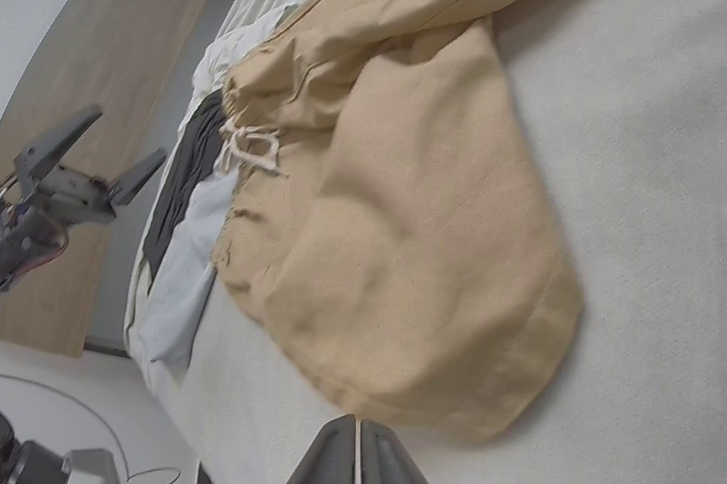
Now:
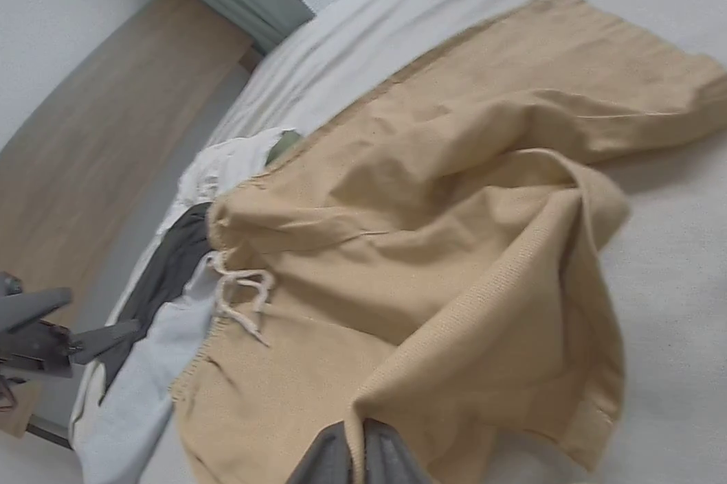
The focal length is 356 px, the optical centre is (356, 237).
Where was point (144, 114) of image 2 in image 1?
[145, 30]
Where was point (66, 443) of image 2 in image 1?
[122, 353]
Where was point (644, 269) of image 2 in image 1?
[615, 28]
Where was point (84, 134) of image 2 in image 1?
[90, 60]
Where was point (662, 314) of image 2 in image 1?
[633, 58]
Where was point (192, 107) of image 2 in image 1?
[191, 14]
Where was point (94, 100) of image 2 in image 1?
[93, 26]
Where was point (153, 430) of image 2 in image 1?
[200, 293]
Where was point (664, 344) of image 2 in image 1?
[638, 81]
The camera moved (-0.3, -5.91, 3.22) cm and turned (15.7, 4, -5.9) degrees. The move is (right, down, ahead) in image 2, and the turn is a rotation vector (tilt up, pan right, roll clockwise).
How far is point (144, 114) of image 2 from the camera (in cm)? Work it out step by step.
In image 1: (145, 30)
Lens distortion: too large to triangulate
Estimated depth: about 95.1 cm
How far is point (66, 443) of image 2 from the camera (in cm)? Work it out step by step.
In image 1: (122, 353)
Lens distortion: too large to triangulate
Estimated depth: about 64.7 cm
